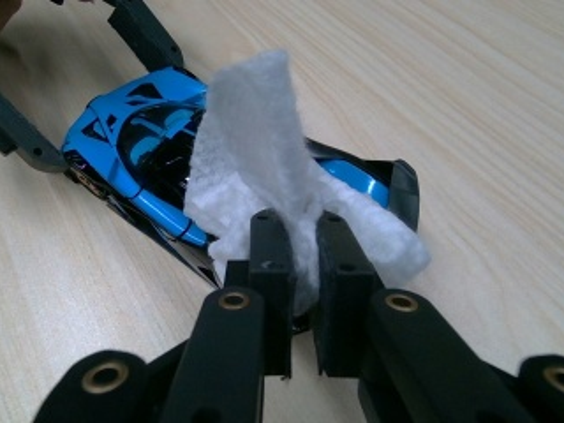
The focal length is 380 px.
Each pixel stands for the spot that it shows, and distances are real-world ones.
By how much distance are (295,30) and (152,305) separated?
0.175 metres

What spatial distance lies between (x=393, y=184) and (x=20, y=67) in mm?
218

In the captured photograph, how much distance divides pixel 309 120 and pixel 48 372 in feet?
0.495

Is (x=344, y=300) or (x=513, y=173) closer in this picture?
(x=344, y=300)

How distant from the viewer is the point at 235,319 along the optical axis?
0.063 meters

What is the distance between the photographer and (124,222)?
0.158 meters

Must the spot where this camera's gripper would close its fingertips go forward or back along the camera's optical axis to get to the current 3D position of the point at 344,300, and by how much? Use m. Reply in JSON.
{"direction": "back", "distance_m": 0.038}

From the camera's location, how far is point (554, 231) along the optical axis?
0.521 ft

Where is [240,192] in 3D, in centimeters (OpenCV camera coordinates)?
(-1.2, -0.5, 11.0)

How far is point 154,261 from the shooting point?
14.9 cm

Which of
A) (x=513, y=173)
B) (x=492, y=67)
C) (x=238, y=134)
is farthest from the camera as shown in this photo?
(x=492, y=67)

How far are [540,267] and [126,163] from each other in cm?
16.3

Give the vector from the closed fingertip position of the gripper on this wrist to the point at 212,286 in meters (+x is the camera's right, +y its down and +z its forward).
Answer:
(-0.028, 0.022, 0.032)

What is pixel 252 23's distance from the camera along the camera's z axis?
230 millimetres

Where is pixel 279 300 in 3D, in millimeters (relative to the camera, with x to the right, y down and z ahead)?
(-1, 17, 75)

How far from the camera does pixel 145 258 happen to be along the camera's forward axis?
15.0 cm

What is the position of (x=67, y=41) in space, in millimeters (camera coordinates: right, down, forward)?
(-129, -103, 221)

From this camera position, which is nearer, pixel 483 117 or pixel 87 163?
pixel 87 163

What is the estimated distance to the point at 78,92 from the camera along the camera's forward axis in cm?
19.8

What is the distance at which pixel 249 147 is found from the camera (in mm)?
103

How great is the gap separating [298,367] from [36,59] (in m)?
0.222

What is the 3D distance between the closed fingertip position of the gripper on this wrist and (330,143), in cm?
8.1

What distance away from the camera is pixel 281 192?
0.097m

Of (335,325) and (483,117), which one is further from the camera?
(483,117)

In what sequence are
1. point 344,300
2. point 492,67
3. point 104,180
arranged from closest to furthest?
point 344,300
point 104,180
point 492,67

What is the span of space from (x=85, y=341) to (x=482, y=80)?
220mm

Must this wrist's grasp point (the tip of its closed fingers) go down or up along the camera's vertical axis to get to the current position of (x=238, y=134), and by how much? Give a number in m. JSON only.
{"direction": "up", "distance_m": 0.028}
